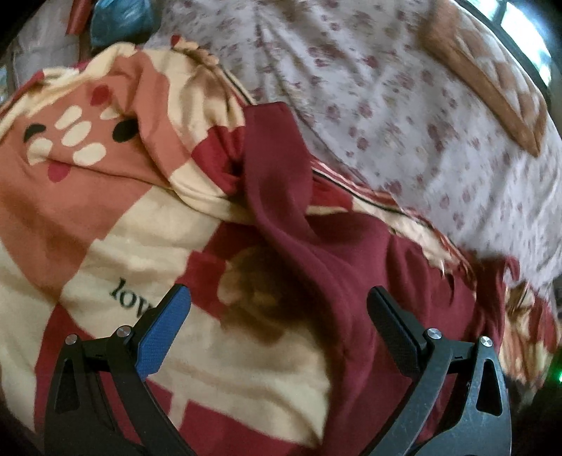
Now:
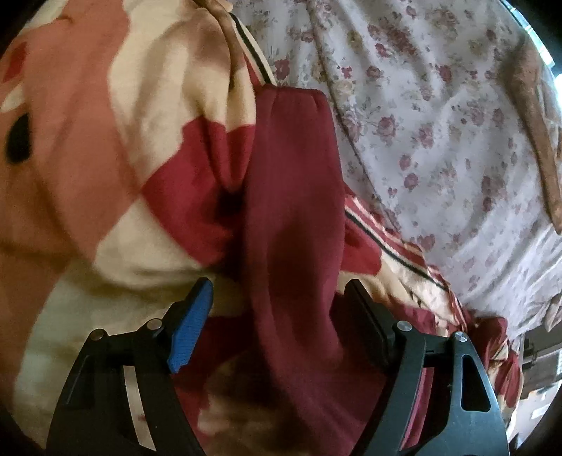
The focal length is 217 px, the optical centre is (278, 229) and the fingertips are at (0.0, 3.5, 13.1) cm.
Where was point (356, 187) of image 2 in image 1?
[323, 157]
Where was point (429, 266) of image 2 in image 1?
[405, 208]
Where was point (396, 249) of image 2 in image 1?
[368, 197]
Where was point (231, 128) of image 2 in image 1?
[231, 129]
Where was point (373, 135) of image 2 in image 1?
[325, 120]
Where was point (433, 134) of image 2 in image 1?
[370, 107]
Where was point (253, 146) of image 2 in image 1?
[245, 137]
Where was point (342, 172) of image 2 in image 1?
[309, 149]
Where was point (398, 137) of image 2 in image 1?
[343, 116]
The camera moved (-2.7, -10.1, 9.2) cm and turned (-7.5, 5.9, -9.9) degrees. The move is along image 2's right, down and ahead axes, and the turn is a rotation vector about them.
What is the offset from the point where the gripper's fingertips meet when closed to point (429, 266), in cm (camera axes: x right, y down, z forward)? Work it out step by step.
Match in image 1: (405, 208)
Lens distortion: too large to triangulate
Estimated depth ≈ 26.1 cm
Right of the camera ≈ 22.4 cm
Down from the camera ≈ 5.4 cm
From the fingertips = (right, down, depth) - fingertips = (22.4, 5.4, 26.1) - (0.0, 3.5, 13.1) = (22.4, 1.9, 13.0) cm
Between the fingers? no
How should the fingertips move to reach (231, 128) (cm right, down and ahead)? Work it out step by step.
Match in image 1: (231, 129)
Lens distortion: too large to triangulate
Estimated depth ≈ 13.6 cm
Right of the camera ≈ -3.3 cm
Down from the camera ≈ -7.0 cm
From the fingertips = (right, down, depth) - fingertips = (-3.3, -7.0, 13.6) - (0.0, 3.5, 13.1) = (-3.3, -10.5, 0.5) cm
Between the fingers? no
